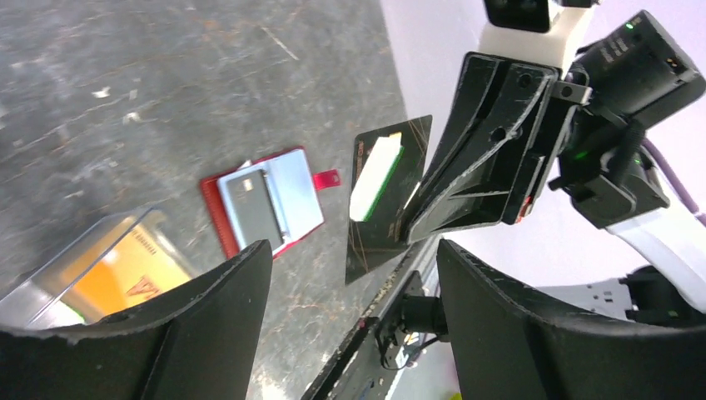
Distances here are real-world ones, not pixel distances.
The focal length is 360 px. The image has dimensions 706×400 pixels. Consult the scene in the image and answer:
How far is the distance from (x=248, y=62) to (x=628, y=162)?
36.7 centimetres

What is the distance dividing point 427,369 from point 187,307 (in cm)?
73.4

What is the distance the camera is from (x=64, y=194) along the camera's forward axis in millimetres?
235

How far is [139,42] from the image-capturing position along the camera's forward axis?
0.289 meters

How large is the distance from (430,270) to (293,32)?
1.802 ft

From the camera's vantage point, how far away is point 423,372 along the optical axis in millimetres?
696

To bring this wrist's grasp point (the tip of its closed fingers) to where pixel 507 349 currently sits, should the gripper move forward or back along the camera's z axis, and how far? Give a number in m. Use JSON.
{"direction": "back", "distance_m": 0.069}

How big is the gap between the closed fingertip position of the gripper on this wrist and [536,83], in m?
0.142

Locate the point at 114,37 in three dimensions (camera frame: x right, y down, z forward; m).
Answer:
(-0.187, -0.126, 0.272)

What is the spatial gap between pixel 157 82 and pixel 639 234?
0.449 m

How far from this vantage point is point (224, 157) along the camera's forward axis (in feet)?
1.148

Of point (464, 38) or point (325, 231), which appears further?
point (464, 38)

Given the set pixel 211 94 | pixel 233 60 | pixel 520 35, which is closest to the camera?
pixel 520 35

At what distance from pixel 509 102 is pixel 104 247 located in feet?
0.863

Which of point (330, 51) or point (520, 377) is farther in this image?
point (330, 51)

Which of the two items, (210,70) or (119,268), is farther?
(210,70)

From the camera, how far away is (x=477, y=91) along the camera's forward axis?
22.2 cm

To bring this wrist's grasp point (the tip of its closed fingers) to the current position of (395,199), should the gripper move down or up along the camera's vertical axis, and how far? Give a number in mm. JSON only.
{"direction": "up", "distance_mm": 19}

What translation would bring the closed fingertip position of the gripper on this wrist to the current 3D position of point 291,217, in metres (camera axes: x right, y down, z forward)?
(-0.074, -0.001, 0.261)

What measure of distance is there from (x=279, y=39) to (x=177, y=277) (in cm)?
31.0

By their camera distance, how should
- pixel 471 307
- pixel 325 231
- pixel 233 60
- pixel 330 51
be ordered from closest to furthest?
pixel 471 307
pixel 233 60
pixel 325 231
pixel 330 51

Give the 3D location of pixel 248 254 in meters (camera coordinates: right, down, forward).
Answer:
(-0.037, 0.018, 0.122)

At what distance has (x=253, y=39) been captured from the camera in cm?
40.1

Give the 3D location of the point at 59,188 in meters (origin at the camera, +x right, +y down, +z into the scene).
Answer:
(-0.195, -0.009, 0.233)

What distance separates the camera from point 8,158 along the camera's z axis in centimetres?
21.3

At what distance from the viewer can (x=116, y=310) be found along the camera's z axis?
0.746 feet

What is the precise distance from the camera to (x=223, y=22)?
367mm
